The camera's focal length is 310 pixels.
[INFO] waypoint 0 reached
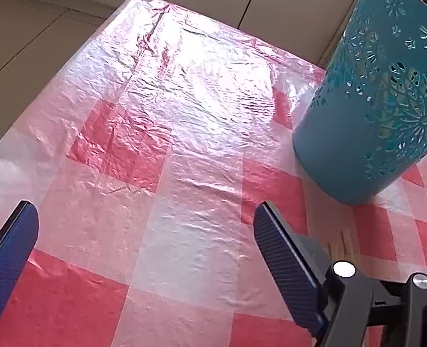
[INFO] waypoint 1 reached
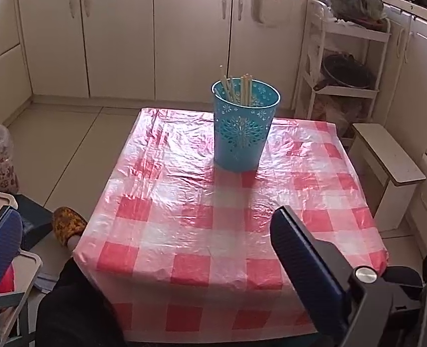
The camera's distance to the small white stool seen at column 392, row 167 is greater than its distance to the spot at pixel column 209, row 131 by 23.5 cm.
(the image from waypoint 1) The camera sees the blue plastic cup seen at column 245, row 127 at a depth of 56.3 cm.
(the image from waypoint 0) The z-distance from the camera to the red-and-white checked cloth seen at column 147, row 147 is 18.8 cm.
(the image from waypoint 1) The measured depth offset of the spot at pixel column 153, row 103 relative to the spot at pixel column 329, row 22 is 50.8 cm.
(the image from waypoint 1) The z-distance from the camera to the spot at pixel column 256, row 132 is 57.5 cm.
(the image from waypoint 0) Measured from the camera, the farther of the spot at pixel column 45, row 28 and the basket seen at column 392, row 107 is the spot at pixel column 45, row 28.
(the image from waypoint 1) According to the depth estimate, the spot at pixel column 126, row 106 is 160.9 cm from the camera.
